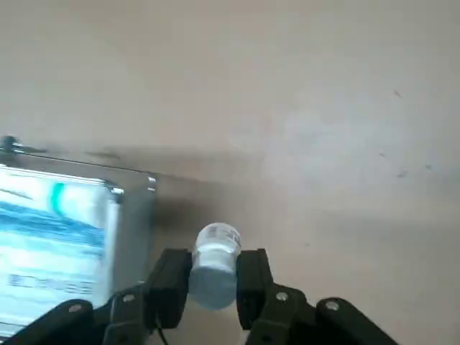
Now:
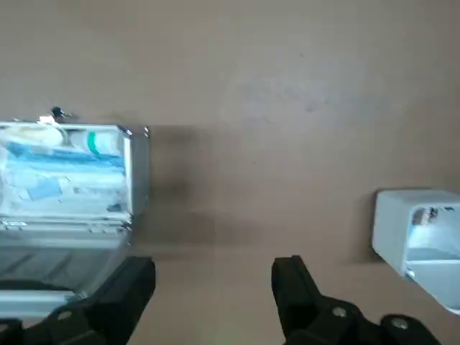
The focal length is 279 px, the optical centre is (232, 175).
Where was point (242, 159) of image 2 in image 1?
[290, 237]
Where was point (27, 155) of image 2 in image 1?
out of view
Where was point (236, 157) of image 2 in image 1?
[281, 234]
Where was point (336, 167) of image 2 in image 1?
[433, 265]
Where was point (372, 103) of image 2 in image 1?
out of view
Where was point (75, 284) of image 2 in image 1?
out of view
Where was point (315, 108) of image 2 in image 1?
[409, 174]
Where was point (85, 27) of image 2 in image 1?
[86, 28]
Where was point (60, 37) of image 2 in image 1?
[50, 38]
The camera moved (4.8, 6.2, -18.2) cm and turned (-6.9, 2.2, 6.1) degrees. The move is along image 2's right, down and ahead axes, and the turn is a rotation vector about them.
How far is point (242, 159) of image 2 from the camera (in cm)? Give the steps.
Match in image 1: (290, 237)
Lens distortion: small
Corrected for the turn = (290, 237) rotated by (6.9, -2.2, -6.1) degrees = (282, 196)
Shift in x = 282 - 242 = 40 px
Pixels from centre = 282 - 232 = 50 px
Depth = (focal length * move right - pixels from centre * move ahead) / shift = (279 * 4.8 - 50 * (-18.2)) / 40 = (1339.2 - (-910)) / 40 = 2249.2 / 40 = 56.2 cm
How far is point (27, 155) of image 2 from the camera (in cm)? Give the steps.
Match in image 1: out of view, so can't triangulate
Depth ~ 45.1 cm
